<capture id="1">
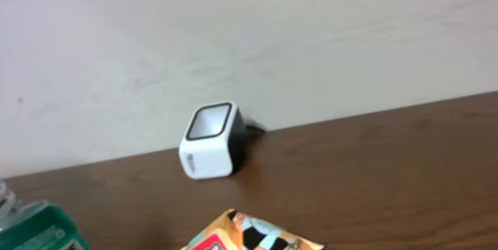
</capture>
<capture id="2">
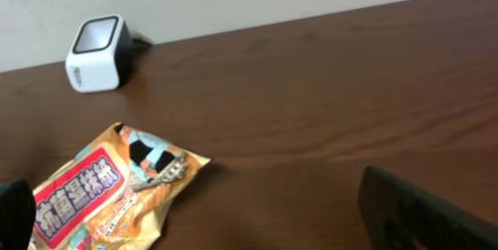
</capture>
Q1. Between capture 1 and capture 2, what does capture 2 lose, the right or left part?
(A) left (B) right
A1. (A)

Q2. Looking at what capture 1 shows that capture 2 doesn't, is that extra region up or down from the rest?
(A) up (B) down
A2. (A)

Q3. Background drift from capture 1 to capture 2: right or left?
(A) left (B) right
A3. (A)

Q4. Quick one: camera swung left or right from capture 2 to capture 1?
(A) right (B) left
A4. (B)

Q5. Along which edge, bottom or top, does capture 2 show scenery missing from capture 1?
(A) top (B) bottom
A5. (B)

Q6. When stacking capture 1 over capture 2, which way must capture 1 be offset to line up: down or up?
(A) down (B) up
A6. (B)

